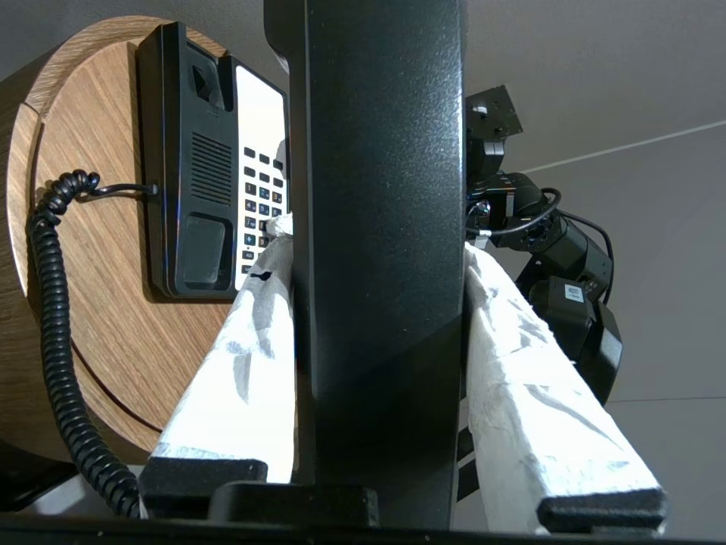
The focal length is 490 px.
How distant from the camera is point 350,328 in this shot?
95 mm

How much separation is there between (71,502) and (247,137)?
56.6cm

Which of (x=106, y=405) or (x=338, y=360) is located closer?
(x=338, y=360)

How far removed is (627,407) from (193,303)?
858 millimetres

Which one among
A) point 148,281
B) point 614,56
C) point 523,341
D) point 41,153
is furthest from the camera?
point 614,56

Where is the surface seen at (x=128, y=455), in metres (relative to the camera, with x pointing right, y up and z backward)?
(-0.159, -0.124, -0.320)

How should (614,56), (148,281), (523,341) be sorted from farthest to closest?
(614,56) → (148,281) → (523,341)

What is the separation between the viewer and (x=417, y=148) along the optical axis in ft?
0.31

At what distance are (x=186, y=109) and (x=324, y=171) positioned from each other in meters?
0.32

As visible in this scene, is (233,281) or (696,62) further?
(696,62)

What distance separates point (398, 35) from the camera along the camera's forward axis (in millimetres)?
90

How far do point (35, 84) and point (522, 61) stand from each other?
0.64m

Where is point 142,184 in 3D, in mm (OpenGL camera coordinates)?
(-164, 66, -355)

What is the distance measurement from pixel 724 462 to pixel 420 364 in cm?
102.3

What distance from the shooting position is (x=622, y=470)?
0.06 metres

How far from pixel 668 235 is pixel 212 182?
910 mm

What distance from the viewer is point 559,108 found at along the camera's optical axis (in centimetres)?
87.7

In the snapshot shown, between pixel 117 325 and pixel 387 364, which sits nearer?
pixel 387 364

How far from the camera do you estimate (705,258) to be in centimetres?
93.7

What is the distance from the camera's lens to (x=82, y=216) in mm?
318

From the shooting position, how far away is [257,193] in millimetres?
439

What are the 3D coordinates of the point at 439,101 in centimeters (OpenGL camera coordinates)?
(1.4, 3.2, -9.3)

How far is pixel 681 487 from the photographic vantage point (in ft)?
2.87
